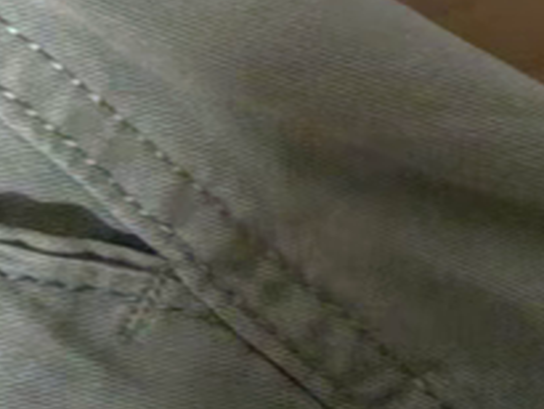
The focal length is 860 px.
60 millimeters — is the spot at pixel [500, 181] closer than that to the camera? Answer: no
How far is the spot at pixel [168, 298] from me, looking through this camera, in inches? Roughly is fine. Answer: Roughly 4 inches from the viewpoint.
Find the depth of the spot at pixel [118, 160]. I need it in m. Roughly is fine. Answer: Approximately 0.11 meters.
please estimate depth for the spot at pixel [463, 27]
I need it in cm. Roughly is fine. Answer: Estimated at 10 centimeters.
